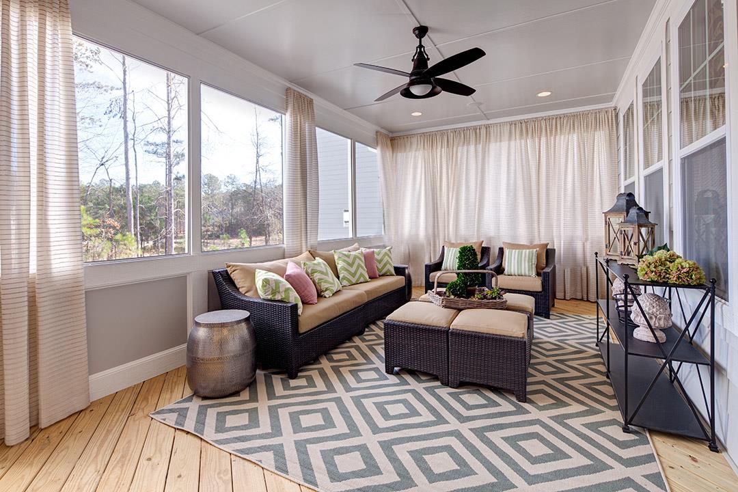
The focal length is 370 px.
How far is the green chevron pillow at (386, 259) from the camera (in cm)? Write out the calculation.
Edge pixels: (382, 248), (386, 275)
Actual span ≈ 35.1 cm
Span in the image = √((386 − 382)² + (275 − 248)²) = 27 px
Distance from the camera = focal length × actual span / span in the image = 370 × 35.1 / 27 = 481.0 cm
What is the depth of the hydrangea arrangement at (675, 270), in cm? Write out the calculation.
Edge pixels: (636, 268), (705, 275)
Actual span ≈ 35.1 cm
Span in the image = √((705 − 636)² + (275 − 268)²) = 69 px
Distance from the camera = focal length × actual span / span in the image = 370 × 35.1 / 69 = 188.2 cm
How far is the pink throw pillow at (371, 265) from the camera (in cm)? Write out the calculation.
Edge pixels: (368, 249), (373, 279)
Actual span ≈ 37.0 cm
Span in the image = √((373 − 368)² + (279 − 249)²) = 30 px
Distance from the camera = focal length × actual span / span in the image = 370 × 37.0 / 30 = 456.3 cm
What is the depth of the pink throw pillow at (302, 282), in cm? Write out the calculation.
Edge pixels: (287, 263), (316, 303)
Actual span ≈ 42.0 cm
Span in the image = √((316 − 287)² + (303 − 263)²) = 49 px
Distance from the camera = focal length × actual span / span in the image = 370 × 42.0 / 49 = 317.1 cm
